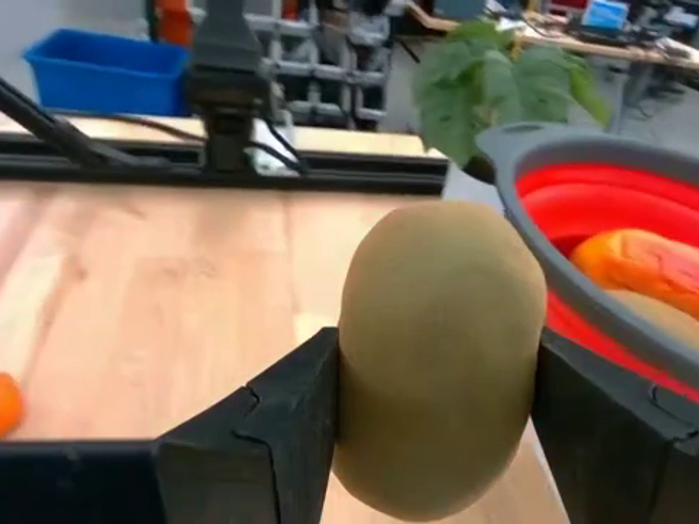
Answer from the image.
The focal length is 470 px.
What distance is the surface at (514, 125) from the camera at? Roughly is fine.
approximately 26 cm
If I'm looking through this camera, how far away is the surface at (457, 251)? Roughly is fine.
approximately 8 cm
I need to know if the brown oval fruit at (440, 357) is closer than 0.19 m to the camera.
yes
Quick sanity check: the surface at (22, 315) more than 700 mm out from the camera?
no
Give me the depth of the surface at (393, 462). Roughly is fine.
approximately 9 cm
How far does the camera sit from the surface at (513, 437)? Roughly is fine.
approximately 9 cm
